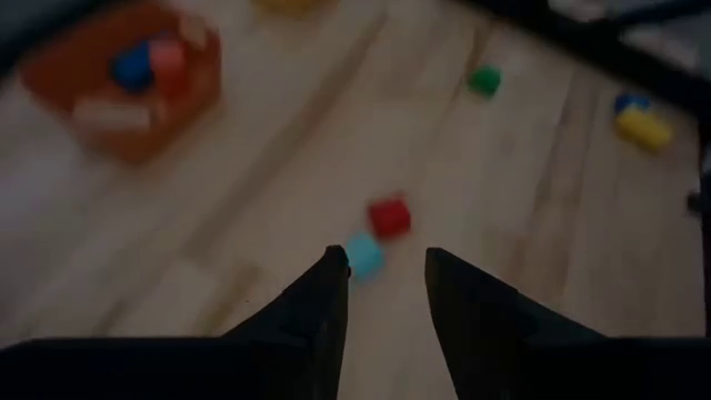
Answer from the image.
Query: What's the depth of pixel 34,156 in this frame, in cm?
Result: ~31.3 centimetres.
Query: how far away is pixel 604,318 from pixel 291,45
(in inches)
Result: ~17.9 inches.
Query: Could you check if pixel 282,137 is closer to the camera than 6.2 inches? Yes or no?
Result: No.
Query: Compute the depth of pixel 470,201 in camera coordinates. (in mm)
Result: ~380 millimetres.
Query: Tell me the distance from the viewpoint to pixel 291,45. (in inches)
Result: ~17.4 inches.
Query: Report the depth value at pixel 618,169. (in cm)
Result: ~44.8 centimetres.
